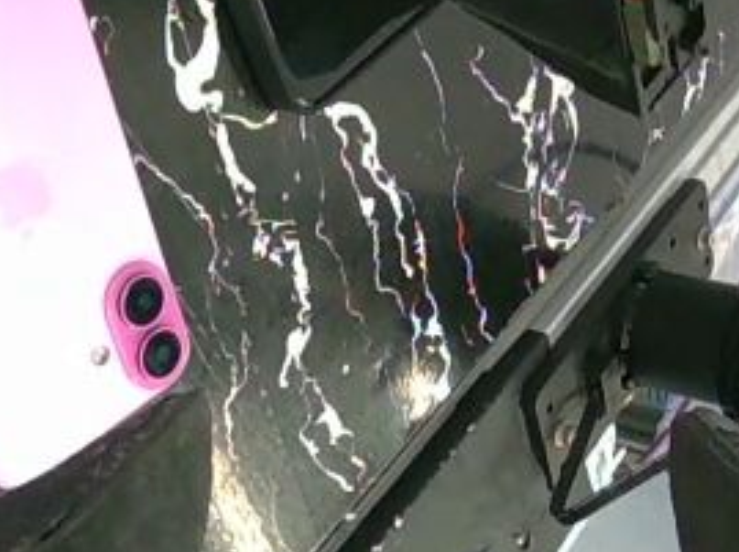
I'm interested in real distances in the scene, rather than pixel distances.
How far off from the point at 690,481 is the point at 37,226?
193 millimetres

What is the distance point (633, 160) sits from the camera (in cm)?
55.0

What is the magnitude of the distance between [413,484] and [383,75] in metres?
0.168

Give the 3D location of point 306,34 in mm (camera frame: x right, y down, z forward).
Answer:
(-19, -75, 337)

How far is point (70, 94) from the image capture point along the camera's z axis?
0.279 meters

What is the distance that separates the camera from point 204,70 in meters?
0.320

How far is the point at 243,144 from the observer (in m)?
0.337

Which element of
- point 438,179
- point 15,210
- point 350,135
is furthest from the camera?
point 438,179

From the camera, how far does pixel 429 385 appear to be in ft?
1.435

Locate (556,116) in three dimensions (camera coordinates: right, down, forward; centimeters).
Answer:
(8.5, -7.2, 48.1)

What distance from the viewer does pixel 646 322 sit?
1.740 feet

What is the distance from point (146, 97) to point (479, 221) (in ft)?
0.591

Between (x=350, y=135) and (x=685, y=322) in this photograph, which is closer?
(x=350, y=135)

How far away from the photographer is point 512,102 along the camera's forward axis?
1.479ft

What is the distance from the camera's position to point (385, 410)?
1.368 ft

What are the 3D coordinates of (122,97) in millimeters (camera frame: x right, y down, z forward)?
(-67, -49, 299)

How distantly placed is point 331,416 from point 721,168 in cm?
35.8

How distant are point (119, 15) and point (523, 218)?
228 mm

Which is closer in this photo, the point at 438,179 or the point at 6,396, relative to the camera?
the point at 6,396

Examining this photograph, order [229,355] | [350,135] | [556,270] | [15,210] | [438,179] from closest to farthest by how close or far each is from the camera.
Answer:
[15,210] < [229,355] < [350,135] < [438,179] < [556,270]

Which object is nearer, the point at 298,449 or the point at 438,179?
the point at 298,449

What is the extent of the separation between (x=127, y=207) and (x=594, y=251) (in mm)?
295

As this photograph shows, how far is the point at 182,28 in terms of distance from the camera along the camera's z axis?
311 millimetres
